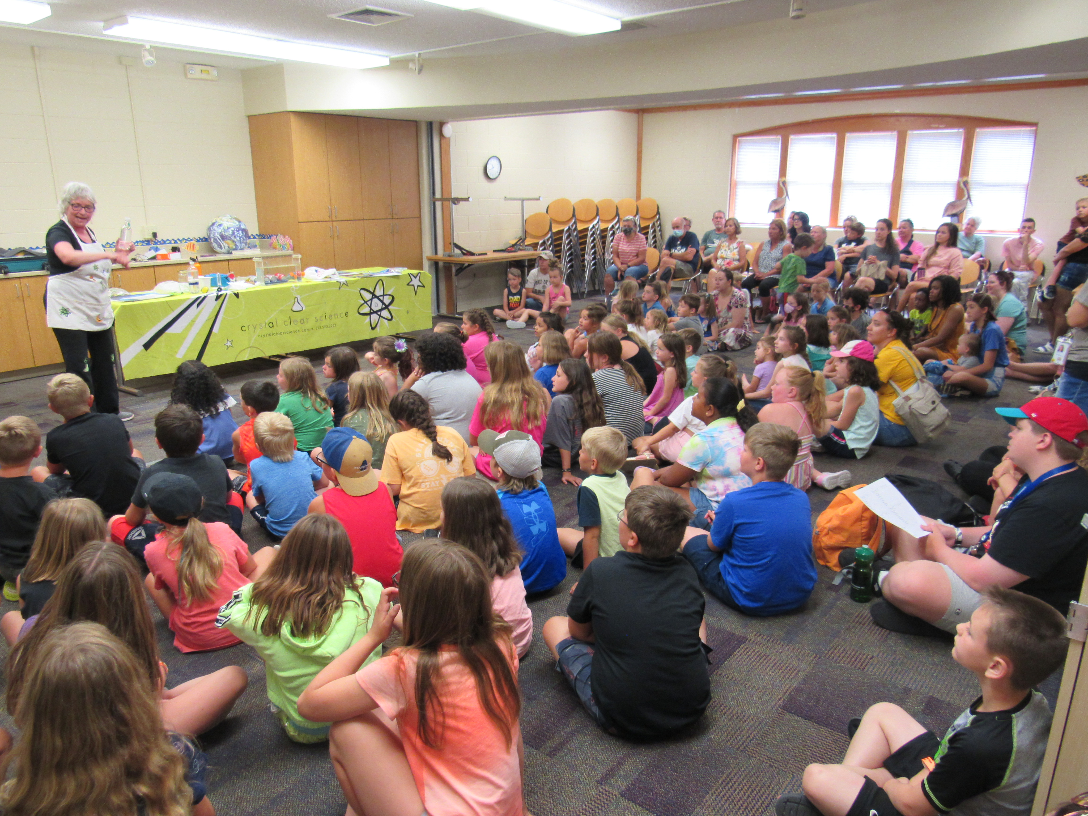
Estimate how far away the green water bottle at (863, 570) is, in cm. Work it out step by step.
Endpoints: (863, 545), (863, 602)
Real span ≈ 23.0 cm
Span in the image = 602 − 545 = 57 px
Focal length ≈ 720 px
Distance from the camera = focal length × real span ÷ span in the image = 720 × 23.0 ÷ 57 = 290.5 cm
